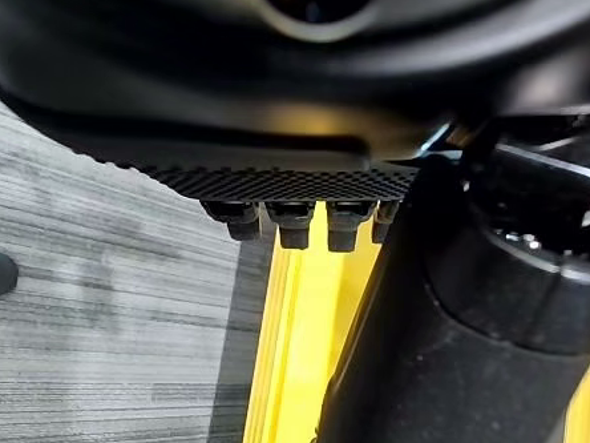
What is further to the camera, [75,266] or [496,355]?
[75,266]

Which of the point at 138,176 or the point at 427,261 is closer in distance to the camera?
the point at 427,261

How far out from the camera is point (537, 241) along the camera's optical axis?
0.059m

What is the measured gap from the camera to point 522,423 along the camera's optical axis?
6.6 cm

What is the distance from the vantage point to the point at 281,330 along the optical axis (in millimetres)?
536

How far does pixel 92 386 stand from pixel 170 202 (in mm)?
285

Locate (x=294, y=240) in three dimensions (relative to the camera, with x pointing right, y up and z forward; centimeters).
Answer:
(0.0, -0.9, 18.8)

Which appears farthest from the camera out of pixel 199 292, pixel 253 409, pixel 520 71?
pixel 199 292

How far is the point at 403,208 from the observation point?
76 millimetres

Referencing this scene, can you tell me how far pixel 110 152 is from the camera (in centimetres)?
6.6

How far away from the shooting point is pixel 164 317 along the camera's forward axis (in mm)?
622

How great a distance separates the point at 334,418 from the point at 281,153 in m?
0.059

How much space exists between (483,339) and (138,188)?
61.2 centimetres

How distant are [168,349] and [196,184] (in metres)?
0.593

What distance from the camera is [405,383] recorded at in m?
0.070

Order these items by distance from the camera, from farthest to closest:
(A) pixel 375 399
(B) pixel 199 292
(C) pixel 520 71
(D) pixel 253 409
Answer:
(B) pixel 199 292, (D) pixel 253 409, (A) pixel 375 399, (C) pixel 520 71

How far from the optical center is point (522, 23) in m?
0.044

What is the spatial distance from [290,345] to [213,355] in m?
0.189

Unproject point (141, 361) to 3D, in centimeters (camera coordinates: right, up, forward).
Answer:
(-22.9, -21.0, 60.1)

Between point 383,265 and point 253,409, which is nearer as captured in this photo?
point 383,265

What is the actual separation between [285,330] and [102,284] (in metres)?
0.265

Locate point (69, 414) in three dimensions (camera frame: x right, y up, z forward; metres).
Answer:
(-0.306, -0.263, 0.546)

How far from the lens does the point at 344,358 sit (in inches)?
3.48
